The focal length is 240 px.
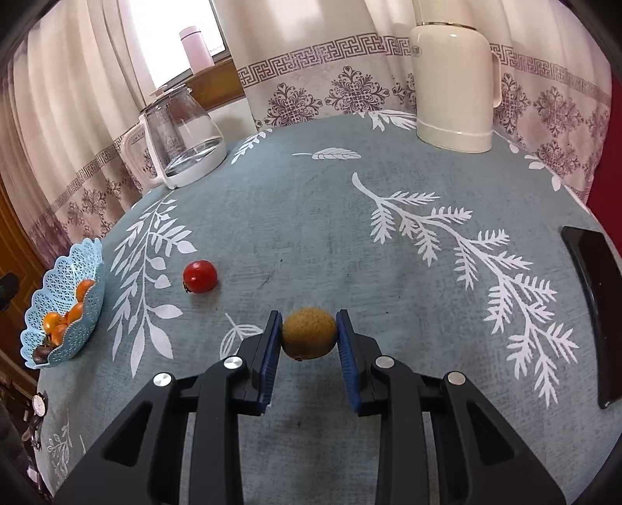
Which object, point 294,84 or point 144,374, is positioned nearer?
point 144,374

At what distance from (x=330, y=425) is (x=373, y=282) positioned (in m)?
0.10

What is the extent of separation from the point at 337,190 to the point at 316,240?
7.2 cm

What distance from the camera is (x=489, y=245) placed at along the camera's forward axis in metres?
0.15

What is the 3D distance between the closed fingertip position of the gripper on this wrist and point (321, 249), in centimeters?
7.6

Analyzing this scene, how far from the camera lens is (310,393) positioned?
116mm

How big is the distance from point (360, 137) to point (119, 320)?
407 mm

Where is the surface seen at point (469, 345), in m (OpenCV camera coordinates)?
(0.092, 0.051, 0.108)

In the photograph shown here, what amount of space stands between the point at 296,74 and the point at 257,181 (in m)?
0.34

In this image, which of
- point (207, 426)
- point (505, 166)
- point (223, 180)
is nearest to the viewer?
point (207, 426)

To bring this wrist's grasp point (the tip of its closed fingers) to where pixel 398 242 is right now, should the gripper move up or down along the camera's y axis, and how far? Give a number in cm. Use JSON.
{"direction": "up", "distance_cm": 4.7}

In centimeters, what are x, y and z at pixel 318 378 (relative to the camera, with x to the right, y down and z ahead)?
(0.5, 6.8, 12.2)

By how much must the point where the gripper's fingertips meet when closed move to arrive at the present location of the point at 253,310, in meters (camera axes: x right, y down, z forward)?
(-0.042, 0.003, 0.039)

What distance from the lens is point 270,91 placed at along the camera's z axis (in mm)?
442

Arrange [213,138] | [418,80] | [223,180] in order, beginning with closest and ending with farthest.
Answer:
1. [418,80]
2. [223,180]
3. [213,138]

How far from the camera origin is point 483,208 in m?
0.17

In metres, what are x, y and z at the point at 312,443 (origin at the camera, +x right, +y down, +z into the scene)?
(0.002, 0.097, 0.096)

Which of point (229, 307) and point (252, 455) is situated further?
point (229, 307)

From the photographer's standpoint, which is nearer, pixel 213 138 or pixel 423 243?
pixel 423 243

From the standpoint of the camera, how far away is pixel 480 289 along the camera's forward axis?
12.7 cm

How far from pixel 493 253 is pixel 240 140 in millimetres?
536

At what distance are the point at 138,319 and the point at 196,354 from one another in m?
0.10

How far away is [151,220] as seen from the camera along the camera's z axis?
0.33 metres

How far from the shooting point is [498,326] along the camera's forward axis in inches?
4.23

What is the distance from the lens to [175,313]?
0.604ft

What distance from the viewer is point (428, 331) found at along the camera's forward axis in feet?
0.40

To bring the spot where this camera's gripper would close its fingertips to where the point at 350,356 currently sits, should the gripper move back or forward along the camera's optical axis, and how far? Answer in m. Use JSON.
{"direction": "back", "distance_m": 0.049}
